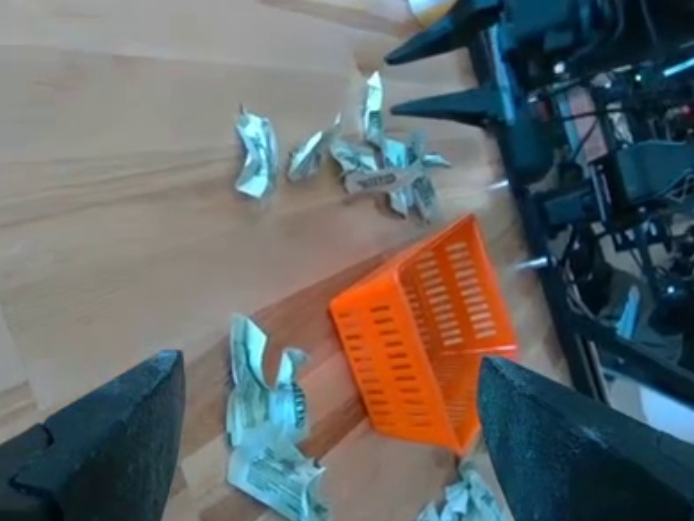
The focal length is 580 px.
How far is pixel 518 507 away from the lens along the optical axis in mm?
95

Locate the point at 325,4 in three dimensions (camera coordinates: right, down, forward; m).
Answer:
(-0.018, -0.195, 0.449)

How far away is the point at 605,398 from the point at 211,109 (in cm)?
70.3

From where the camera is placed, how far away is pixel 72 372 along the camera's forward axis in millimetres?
203

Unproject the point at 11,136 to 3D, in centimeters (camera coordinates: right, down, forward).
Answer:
(-12.7, -4.7, 20.7)

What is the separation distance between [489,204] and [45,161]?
0.526 meters

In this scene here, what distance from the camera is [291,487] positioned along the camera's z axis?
27.7 centimetres

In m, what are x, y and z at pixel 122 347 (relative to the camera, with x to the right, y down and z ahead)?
(-0.091, 0.035, 0.224)

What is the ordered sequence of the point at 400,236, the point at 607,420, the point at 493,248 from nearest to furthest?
the point at 607,420 < the point at 400,236 < the point at 493,248

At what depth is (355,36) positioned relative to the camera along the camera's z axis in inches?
18.80

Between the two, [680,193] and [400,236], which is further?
[680,193]

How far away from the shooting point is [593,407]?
3.41 inches

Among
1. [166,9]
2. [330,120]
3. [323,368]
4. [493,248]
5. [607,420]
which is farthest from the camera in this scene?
[493,248]

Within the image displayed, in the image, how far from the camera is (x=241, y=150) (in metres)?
0.319

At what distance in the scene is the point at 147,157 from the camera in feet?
0.857

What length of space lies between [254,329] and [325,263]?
9.8 centimetres

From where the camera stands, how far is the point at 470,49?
75.3 cm

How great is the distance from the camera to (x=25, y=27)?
0.734 ft

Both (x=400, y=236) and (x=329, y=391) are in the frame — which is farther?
(x=400, y=236)

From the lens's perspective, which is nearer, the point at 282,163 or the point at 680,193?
the point at 282,163

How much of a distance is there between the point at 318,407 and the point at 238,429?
0.218 ft

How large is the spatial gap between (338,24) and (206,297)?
28.2 centimetres

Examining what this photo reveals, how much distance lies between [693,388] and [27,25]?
2.511 ft
